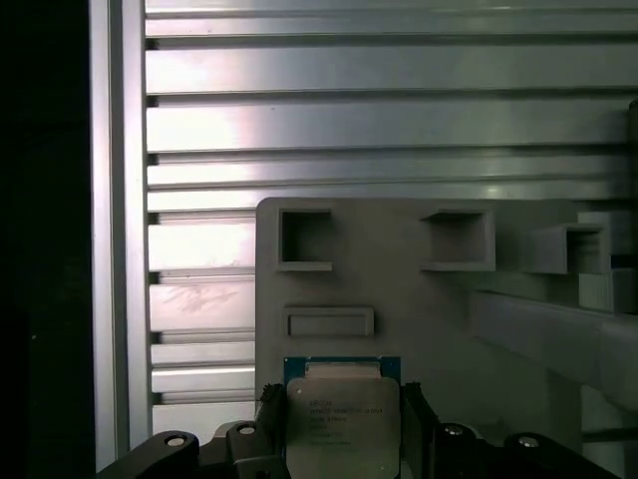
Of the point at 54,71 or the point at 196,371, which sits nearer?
the point at 196,371

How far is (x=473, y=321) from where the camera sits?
0.262 metres

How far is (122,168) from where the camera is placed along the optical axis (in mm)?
266

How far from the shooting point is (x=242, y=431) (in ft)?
0.375

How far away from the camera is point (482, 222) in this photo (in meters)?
0.229

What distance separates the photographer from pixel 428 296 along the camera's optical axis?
263 millimetres

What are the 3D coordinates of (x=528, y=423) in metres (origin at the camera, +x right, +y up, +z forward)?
(0.142, -0.120, 0.263)

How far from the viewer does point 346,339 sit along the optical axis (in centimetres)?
25.9

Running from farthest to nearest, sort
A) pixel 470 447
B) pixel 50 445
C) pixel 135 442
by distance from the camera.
pixel 50 445 → pixel 135 442 → pixel 470 447

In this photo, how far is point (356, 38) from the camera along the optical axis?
0.274 m

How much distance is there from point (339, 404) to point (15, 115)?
1.293m

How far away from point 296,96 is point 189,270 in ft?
0.457

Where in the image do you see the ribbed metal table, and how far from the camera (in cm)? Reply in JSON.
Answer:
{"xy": [350, 110], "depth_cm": 27.2}

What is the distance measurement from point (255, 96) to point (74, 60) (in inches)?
42.73

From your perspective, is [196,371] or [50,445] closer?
[196,371]

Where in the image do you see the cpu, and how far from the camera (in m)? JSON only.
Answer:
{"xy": [342, 411], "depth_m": 0.149}

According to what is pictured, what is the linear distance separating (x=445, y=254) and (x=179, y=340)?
0.187 m

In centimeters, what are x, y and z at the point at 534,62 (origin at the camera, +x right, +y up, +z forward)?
(15.4, 12.9, 27.7)

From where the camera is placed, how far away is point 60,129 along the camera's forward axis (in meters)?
1.059
